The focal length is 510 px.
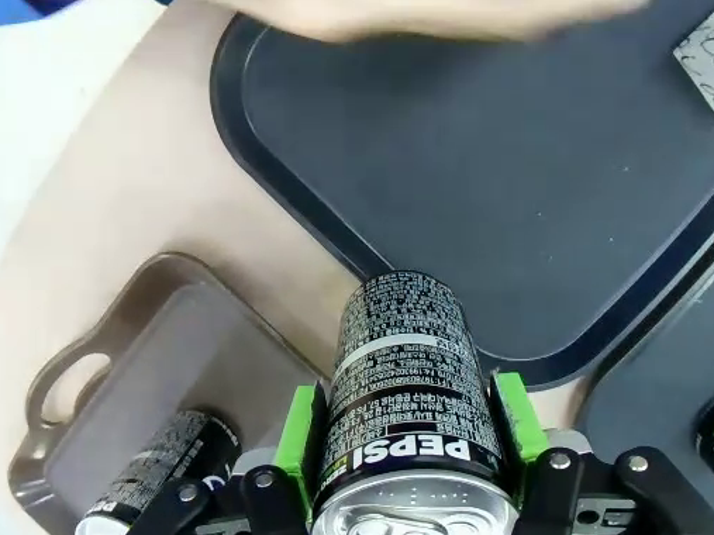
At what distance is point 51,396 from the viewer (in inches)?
12.04

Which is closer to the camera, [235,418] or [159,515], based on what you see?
[159,515]

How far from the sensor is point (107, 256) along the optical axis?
0.930 feet

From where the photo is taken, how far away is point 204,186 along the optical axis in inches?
10.51

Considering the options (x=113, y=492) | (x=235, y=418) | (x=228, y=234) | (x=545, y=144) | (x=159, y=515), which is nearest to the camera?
(x=159, y=515)

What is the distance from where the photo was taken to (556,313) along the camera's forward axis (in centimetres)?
26.3

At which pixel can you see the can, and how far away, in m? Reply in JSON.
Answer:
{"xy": [410, 400], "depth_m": 0.117}

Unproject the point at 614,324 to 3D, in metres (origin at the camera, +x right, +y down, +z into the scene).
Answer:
(0.143, 0.033, 0.258)

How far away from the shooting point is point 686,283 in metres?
0.252

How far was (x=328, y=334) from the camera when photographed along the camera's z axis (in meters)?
0.279

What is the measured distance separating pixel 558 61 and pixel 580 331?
0.482 feet

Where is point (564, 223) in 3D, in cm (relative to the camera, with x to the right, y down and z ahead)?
(10.8, -2.3, 25.1)

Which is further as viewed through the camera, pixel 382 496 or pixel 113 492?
pixel 113 492

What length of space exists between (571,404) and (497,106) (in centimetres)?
17.6

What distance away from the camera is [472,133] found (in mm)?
245

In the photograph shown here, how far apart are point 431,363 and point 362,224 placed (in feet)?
0.459

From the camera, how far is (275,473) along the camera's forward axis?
0.349ft

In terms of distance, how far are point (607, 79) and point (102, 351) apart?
1.067 feet
